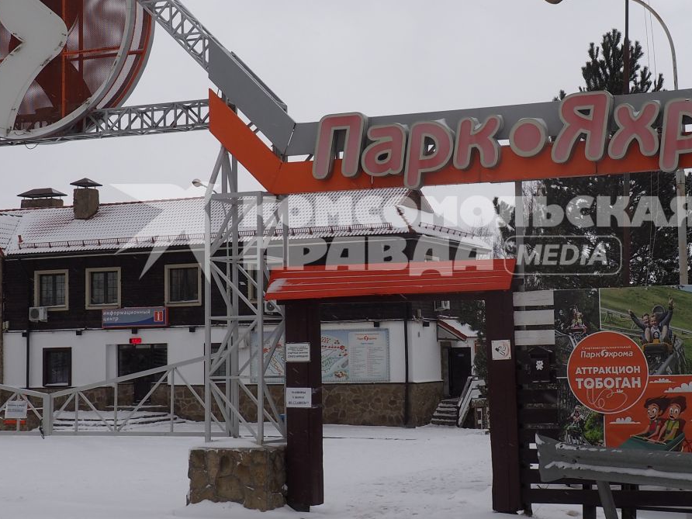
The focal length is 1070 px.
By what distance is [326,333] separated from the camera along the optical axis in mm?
35780

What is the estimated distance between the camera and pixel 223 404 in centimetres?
1481

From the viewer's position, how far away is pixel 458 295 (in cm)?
1202

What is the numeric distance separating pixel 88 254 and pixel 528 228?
18115mm

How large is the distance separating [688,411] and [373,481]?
7.37m

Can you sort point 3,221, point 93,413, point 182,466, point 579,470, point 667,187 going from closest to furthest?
1. point 579,470
2. point 182,466
3. point 667,187
4. point 93,413
5. point 3,221

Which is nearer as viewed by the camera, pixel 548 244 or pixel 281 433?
pixel 281 433

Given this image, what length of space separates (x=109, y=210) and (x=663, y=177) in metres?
22.7

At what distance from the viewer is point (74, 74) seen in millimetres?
16074

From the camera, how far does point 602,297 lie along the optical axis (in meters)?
11.8

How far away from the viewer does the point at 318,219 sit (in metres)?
36.5

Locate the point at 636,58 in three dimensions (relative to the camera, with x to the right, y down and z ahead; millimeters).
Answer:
(6769, -4682, 24407)

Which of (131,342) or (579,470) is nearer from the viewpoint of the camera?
(579,470)

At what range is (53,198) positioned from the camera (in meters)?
46.5

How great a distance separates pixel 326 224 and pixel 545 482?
24773mm

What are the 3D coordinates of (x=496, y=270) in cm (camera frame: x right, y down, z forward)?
(172, 12, 1209)

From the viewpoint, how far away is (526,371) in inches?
473

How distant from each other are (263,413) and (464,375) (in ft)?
88.0

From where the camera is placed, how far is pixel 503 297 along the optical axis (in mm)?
11981

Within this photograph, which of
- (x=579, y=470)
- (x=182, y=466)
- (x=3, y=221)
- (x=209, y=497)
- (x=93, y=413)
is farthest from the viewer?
(x=3, y=221)

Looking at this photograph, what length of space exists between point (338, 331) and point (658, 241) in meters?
12.1

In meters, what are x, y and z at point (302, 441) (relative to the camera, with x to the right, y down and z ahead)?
(-0.52, 2.23, 13.18)

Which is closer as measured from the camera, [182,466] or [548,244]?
[182,466]
